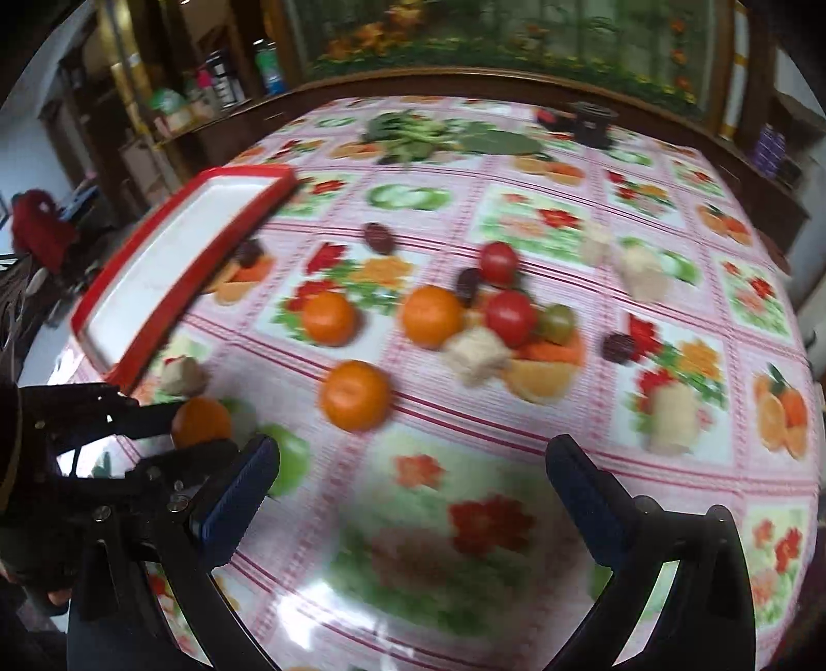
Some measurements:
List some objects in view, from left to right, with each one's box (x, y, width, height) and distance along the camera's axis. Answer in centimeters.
1. beige food chunk: [160, 356, 49, 41], 17.1 cm
2. beige food chunk: [442, 326, 69, 61], 15.0 cm
3. red tomato: [479, 242, 40, 46], 18.6 cm
4. red tomato: [485, 290, 53, 59], 16.3 cm
5. green cherry tomato: [540, 304, 37, 41], 16.5 cm
6. black container: [572, 102, 45, 47], 30.4 cm
7. beige food chunk: [580, 222, 33, 45], 19.2 cm
8. beige food chunk: [618, 245, 51, 58], 16.9 cm

